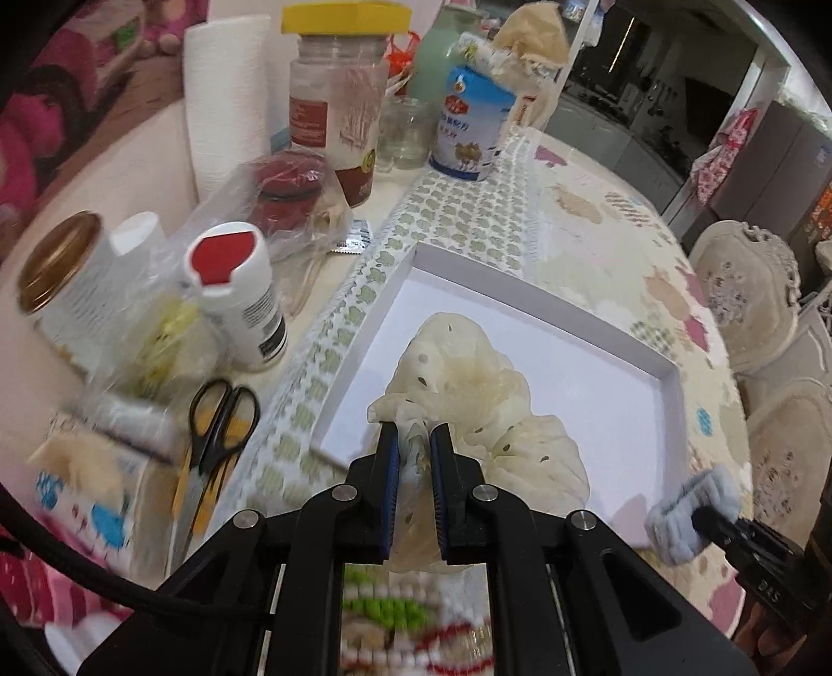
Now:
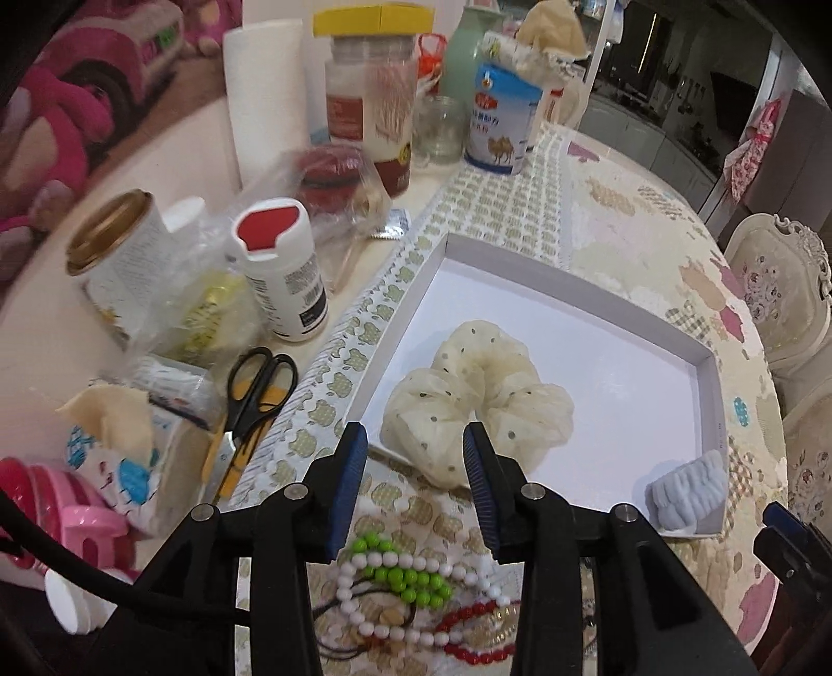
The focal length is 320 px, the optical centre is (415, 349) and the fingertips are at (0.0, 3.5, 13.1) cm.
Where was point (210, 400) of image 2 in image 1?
[173, 436]
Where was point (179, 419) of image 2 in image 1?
[144, 460]
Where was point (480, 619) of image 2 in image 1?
[457, 639]
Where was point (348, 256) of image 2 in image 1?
[307, 273]
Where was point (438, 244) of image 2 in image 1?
[403, 259]
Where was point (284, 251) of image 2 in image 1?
[240, 285]
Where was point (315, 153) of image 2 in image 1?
[275, 164]
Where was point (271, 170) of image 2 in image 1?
[229, 183]
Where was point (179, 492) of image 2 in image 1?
[152, 533]
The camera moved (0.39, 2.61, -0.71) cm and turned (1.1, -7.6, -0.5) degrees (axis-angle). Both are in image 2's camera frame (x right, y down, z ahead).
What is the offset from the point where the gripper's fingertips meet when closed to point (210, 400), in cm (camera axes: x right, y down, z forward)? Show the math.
Same point in image 1: (173, 436)
Lens distortion: too large to triangulate
Depth by eye ≈ 19.0 cm
Right of the camera ≈ -14.5 cm
Down from the camera ≈ 3.6 cm
Offset = (right, down, depth) - fingertips = (-14.5, 3.6, 19.0) - (0.0, 3.5, 13.1) = (-14.5, 0.1, 5.9) cm
Between the fingers? no
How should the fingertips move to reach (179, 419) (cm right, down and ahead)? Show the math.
Same point in image 1: (144, 460)
Lens distortion: too large to triangulate
Depth by eye ≈ 16.8 cm
Right of the camera ≈ -15.9 cm
Down from the camera ≈ 4.8 cm
Offset = (right, down, depth) - fingertips = (-15.9, 4.8, 16.8) - (0.0, 3.5, 13.1) = (-15.9, 1.3, 3.7) cm
Between the fingers? no
